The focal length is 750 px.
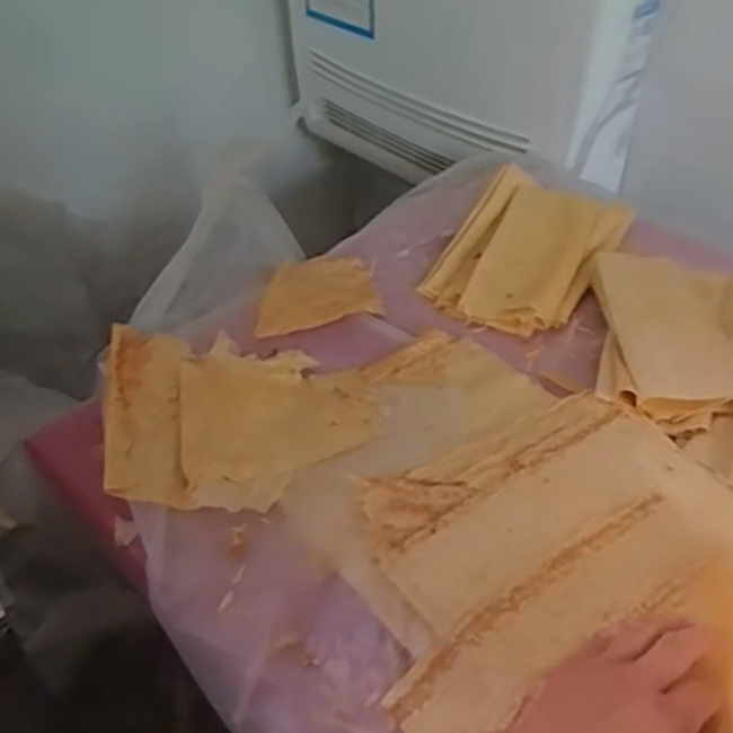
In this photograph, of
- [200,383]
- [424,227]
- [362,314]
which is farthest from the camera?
[424,227]

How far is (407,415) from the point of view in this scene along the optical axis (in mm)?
747

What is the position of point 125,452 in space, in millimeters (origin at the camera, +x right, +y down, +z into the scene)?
(-224, 80, 694)

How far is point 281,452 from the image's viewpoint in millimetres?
716

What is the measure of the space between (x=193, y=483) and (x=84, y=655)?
0.46m

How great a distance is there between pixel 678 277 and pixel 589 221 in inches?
5.60

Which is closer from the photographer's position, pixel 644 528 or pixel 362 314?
pixel 644 528

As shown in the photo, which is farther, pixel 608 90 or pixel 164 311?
pixel 608 90

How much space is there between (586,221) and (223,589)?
0.63 metres

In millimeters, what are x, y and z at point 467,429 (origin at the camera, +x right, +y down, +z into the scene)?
(95, 59, 700)

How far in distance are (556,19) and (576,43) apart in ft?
0.15

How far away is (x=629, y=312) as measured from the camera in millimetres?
815

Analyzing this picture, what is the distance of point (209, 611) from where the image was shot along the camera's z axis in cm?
59.6

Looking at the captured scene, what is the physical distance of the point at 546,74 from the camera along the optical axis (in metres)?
1.11

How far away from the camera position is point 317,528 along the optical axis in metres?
0.65

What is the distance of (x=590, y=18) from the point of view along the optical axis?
101.6 cm

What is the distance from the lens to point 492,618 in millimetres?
538

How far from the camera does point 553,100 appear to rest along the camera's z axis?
1.11 meters

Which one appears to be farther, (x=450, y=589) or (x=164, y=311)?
(x=164, y=311)

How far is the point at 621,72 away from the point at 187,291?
29.00 inches

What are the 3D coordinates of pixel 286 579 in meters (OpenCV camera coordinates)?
(-0.066, 0.176, 0.618)

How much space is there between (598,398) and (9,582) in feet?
2.55

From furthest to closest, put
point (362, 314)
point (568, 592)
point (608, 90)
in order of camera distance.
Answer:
point (608, 90)
point (362, 314)
point (568, 592)
